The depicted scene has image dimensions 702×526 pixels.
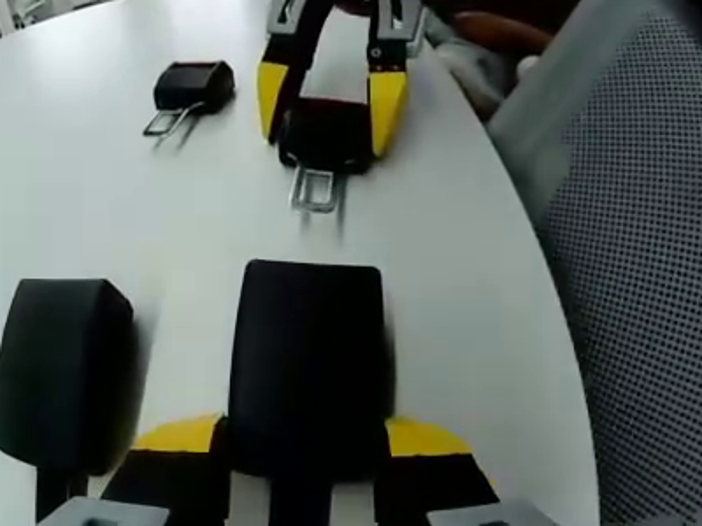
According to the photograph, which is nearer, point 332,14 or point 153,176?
point 153,176

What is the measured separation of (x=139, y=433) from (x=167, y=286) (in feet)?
0.217

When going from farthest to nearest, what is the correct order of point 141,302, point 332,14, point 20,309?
point 332,14, point 141,302, point 20,309

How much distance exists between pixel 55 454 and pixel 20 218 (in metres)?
0.158

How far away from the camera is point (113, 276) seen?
0.483 ft

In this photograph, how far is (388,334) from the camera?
0.151m

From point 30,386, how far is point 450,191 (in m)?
0.218

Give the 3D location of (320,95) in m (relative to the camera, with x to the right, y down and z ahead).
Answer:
(-0.019, -0.120, 0.248)

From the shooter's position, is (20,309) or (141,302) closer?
(20,309)

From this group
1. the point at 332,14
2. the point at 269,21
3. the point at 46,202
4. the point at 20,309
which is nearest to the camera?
the point at 20,309

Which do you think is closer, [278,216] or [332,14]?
[278,216]

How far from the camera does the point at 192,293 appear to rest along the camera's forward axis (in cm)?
14.9

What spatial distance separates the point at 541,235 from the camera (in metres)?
0.226

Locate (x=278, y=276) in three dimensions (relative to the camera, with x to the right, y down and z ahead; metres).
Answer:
(-0.023, 0.004, 0.118)

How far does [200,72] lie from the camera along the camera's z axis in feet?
0.700

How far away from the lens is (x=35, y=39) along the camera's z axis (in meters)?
0.355

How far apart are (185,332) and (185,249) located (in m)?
0.043

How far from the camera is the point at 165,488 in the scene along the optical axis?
0.208ft

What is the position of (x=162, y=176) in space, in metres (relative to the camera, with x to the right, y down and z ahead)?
(-0.106, -0.049, 0.187)

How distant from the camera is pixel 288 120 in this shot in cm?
19.0

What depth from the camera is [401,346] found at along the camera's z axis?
0.148 metres

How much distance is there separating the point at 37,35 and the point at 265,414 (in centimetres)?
70.0

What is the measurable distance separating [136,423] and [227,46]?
1.076ft
